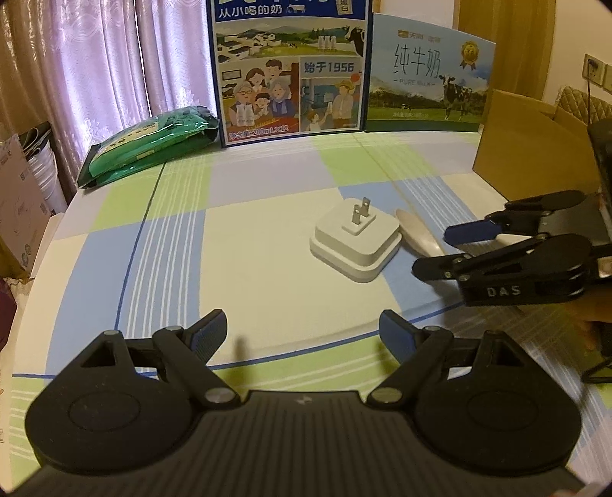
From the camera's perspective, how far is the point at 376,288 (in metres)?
0.217

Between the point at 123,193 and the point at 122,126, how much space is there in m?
1.090

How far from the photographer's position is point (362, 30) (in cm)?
31.6

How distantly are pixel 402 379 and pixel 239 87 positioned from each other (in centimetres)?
38.3

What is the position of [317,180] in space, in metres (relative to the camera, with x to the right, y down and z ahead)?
(0.016, -0.074, 0.327)

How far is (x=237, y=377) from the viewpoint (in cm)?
16.6

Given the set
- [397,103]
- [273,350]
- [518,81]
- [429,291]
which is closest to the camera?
[273,350]

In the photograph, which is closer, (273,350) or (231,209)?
(273,350)

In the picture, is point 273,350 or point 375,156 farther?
point 375,156

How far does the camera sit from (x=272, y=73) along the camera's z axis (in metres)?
0.336

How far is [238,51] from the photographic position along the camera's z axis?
0.989 feet

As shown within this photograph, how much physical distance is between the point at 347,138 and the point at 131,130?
1.097 feet

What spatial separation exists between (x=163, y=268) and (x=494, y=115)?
42.4 centimetres

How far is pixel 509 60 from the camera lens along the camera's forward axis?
0.513 metres

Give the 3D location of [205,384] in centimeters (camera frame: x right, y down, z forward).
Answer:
(-2.5, 3.6, 6.4)

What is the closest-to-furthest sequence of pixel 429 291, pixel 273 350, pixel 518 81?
1. pixel 273 350
2. pixel 429 291
3. pixel 518 81

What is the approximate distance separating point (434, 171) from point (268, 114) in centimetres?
24.4

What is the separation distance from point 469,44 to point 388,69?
182mm

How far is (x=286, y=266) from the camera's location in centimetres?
23.3

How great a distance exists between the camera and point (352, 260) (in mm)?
216

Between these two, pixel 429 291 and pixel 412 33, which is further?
pixel 412 33

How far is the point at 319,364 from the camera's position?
17.4cm

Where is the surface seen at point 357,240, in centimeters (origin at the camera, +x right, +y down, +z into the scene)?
(4.1, -0.3, 21.4)
